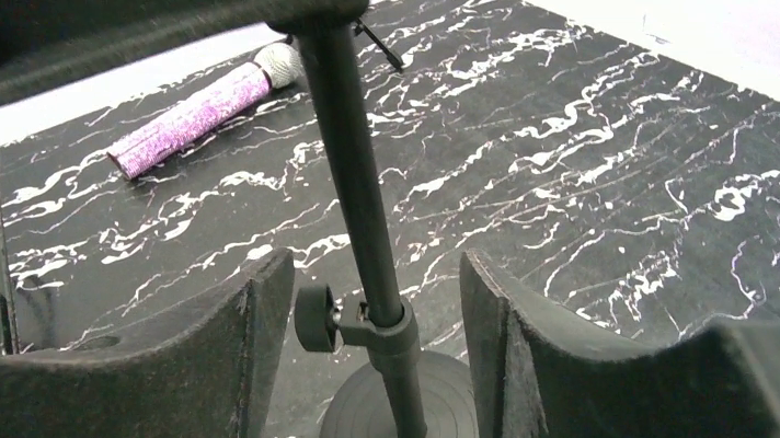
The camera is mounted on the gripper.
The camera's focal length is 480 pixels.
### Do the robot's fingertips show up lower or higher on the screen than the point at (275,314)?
In the picture, the robot's fingertips appear higher than the point at (275,314).

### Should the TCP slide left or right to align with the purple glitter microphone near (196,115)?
Should be left.

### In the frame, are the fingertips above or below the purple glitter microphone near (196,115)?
In the frame, the fingertips are below the purple glitter microphone near (196,115).

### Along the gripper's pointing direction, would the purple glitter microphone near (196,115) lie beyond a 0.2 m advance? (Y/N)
Y

